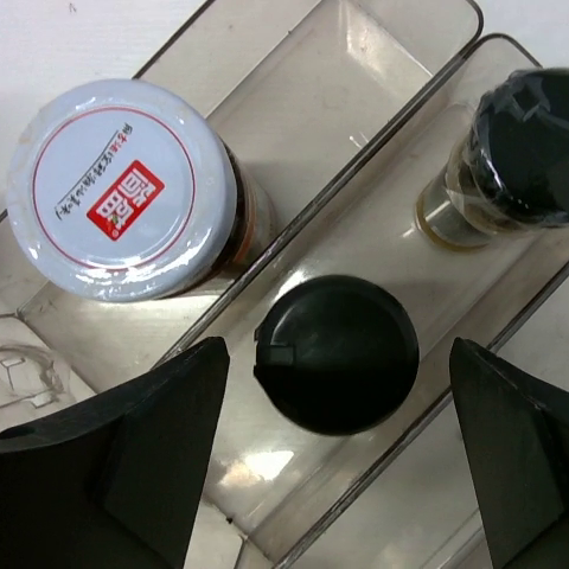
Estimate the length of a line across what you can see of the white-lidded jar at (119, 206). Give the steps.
True size ≈ 6.0 cm
Opposite edges: (39, 271), (213, 132)
Size in the image = √((213 − 39)² + (271 − 132)²) = 223 px
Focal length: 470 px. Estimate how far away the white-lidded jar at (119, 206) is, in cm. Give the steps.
Depth = focal length × true size / size in the image = 470 × 6.0 / 223 = 12.6 cm
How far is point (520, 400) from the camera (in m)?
0.091
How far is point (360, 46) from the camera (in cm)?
22.1
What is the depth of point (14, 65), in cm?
22.3
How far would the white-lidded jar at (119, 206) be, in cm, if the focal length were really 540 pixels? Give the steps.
Depth = focal length × true size / size in the image = 540 × 6.0 / 223 = 14.5 cm
